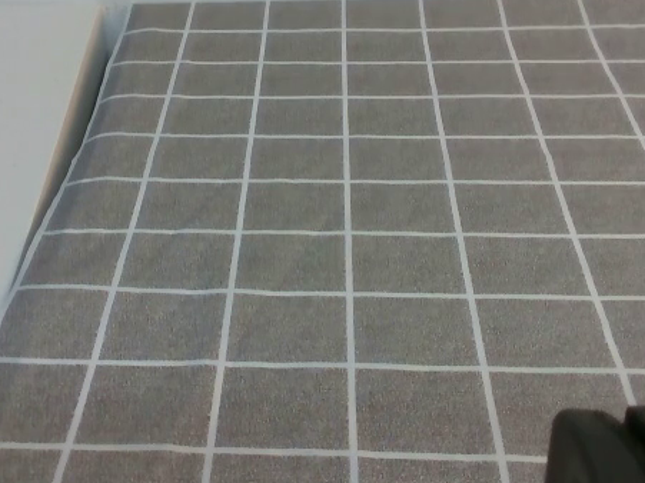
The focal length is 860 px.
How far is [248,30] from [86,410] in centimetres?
29.8

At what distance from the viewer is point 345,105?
0.474 m

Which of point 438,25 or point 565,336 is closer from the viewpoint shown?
point 565,336

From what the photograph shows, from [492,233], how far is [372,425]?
0.402 ft

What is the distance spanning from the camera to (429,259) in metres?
0.379

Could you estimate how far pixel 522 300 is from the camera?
361mm

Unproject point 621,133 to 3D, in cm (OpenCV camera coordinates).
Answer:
(15.3, -5.6, 45.8)

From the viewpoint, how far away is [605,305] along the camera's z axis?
36.1 cm

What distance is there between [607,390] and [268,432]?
12.6 cm

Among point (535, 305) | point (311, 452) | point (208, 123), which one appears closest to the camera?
point (311, 452)

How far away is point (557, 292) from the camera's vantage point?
0.365 m

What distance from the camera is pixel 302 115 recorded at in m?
0.465

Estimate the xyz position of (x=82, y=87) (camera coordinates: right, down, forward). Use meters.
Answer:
(-0.139, -0.089, 0.495)

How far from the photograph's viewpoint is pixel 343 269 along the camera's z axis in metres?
0.373

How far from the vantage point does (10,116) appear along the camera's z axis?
463 millimetres

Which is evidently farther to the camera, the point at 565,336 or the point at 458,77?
the point at 458,77

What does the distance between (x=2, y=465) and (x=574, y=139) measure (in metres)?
0.316

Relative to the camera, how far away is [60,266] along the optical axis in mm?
372

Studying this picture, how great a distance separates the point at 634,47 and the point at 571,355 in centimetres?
26.0

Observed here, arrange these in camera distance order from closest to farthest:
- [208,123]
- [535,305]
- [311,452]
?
[311,452], [535,305], [208,123]

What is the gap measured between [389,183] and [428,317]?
91 millimetres

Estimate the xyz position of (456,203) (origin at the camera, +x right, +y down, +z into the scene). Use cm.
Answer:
(6.3, -1.8, 41.0)

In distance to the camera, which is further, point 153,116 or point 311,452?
point 153,116
